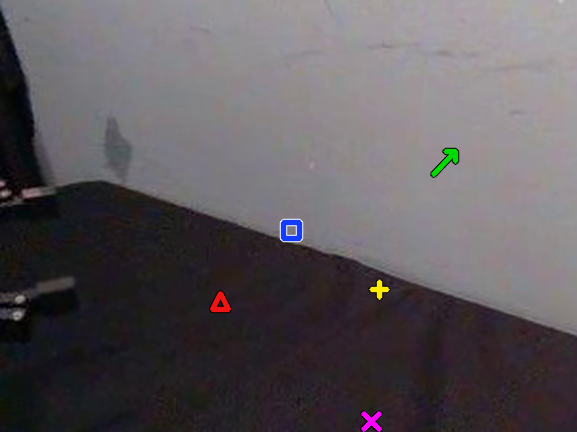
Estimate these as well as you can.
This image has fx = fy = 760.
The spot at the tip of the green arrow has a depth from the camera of 49.4 centimeters.
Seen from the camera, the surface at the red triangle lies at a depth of 58.9 centimeters.
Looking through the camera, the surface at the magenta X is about 42.0 centimeters away.
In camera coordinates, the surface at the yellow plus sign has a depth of 55.7 centimeters.
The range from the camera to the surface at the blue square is 67.5 centimeters.
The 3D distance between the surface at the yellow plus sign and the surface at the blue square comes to 14.1 centimeters.
